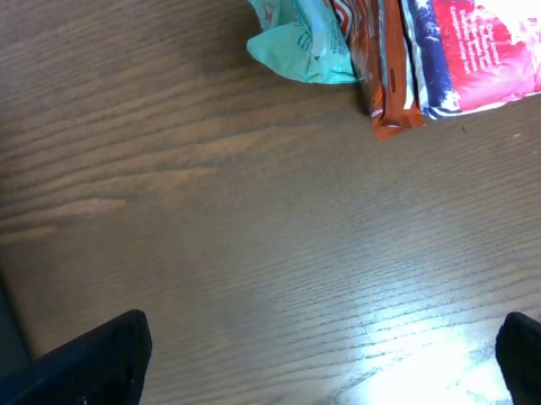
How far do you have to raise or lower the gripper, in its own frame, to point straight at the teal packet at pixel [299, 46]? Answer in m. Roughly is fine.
up 0.06 metres
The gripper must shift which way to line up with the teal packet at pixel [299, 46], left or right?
left
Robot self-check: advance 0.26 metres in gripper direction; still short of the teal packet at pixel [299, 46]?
nope
